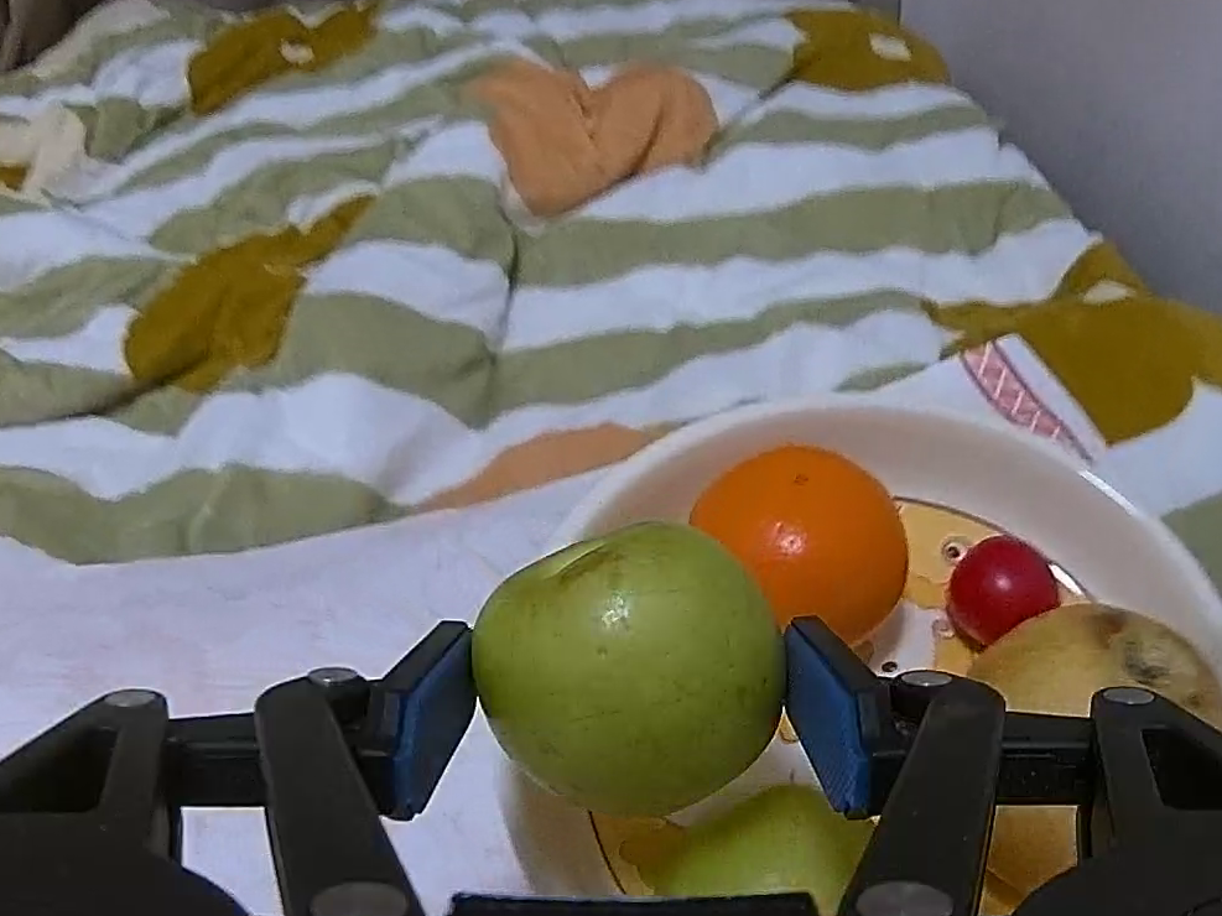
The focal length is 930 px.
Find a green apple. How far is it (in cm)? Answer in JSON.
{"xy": [627, 665], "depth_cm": 12.9}
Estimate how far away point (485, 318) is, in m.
0.616
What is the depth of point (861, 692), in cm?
11.5
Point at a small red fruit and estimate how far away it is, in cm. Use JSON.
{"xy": [998, 587], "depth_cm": 23.2}
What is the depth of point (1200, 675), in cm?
17.7
